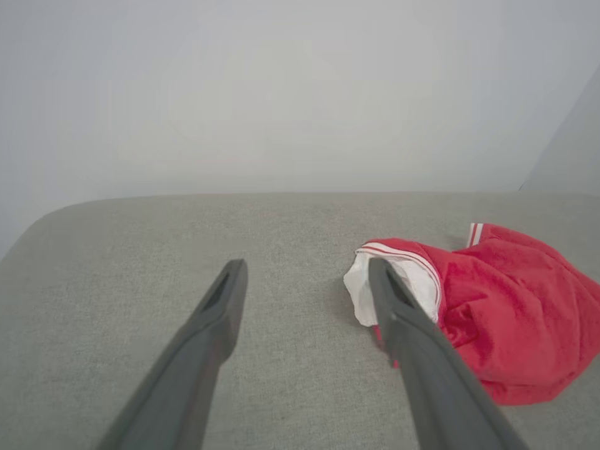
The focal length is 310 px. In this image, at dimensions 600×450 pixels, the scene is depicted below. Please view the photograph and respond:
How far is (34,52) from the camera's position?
41.6 centimetres

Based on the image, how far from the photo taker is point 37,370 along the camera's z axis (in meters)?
0.26

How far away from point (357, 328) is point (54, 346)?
274 mm

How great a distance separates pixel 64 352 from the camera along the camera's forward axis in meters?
0.27

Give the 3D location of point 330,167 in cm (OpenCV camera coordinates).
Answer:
(6.3, -11.9, 63.8)

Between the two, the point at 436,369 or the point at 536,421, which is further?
the point at 536,421

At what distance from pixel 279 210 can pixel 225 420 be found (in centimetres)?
25.0

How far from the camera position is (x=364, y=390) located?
0.26 metres

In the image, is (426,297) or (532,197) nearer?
(426,297)

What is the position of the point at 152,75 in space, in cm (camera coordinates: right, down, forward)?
(-22.5, -22.7, 46.4)

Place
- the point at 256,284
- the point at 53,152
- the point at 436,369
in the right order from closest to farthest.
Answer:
the point at 436,369
the point at 256,284
the point at 53,152

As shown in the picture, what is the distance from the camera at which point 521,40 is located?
52.0cm

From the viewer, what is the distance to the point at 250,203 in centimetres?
42.9

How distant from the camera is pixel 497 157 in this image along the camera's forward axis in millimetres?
700

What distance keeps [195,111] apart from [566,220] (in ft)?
1.98

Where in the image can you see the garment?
[512, 312]

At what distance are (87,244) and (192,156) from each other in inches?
9.91

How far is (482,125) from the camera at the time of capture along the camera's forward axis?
63.4 centimetres
